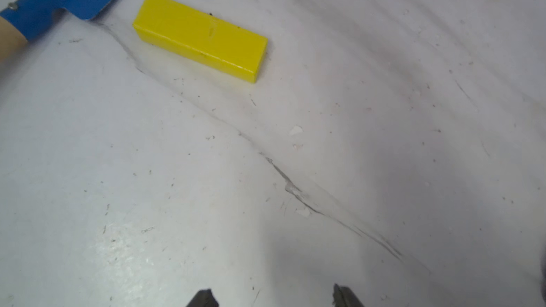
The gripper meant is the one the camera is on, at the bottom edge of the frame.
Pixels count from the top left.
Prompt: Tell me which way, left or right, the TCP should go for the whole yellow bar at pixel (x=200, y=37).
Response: left

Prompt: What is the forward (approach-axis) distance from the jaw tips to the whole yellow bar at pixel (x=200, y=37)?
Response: 0.128 m

